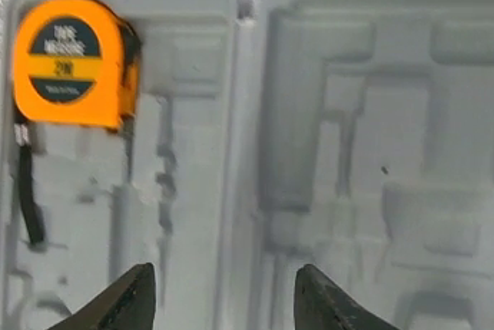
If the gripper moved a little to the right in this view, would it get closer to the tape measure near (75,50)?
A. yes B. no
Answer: B.
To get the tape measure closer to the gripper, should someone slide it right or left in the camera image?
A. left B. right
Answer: B.
